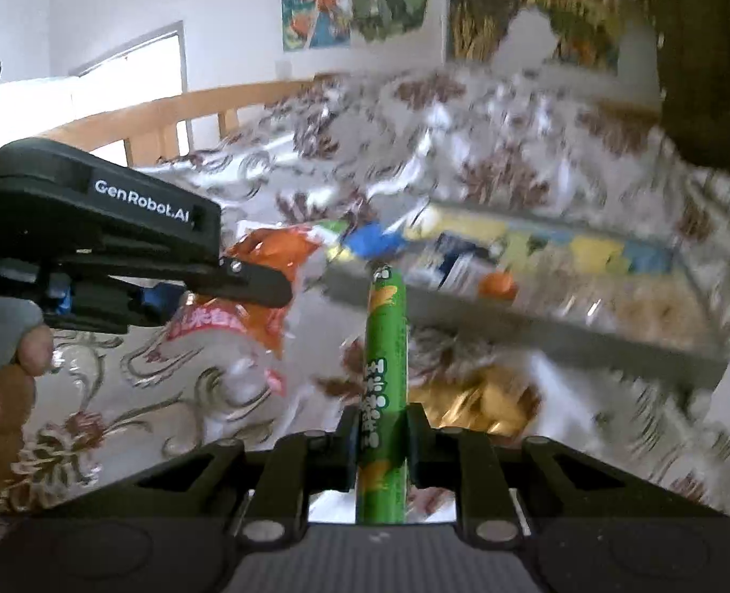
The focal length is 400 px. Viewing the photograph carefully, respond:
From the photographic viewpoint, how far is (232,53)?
124.2cm

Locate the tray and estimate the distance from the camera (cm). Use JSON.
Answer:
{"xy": [510, 323], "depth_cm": 28.5}

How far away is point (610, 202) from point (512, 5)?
78.8cm

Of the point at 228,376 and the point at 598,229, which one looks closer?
the point at 228,376

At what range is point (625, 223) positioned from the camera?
515 mm

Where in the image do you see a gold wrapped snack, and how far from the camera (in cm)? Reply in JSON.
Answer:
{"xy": [483, 403], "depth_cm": 23.9}

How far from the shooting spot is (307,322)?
1.064 ft

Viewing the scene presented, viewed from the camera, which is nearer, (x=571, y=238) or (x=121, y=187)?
(x=121, y=187)

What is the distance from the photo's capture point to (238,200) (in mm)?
449

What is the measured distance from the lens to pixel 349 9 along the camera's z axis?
1.049 m

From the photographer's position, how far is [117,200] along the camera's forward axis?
0.310 feet

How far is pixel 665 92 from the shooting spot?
655 millimetres

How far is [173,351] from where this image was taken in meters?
0.269

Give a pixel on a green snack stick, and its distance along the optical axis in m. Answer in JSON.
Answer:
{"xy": [384, 365], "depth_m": 0.137}

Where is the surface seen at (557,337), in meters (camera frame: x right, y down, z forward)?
(0.142, 0.029, 0.270)

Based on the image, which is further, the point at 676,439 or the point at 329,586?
the point at 676,439

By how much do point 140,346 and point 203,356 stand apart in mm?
67

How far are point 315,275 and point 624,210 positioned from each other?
514 mm

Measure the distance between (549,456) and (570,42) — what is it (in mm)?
1270

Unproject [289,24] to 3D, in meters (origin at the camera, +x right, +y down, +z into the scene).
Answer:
(-0.271, -0.944, 1.130)
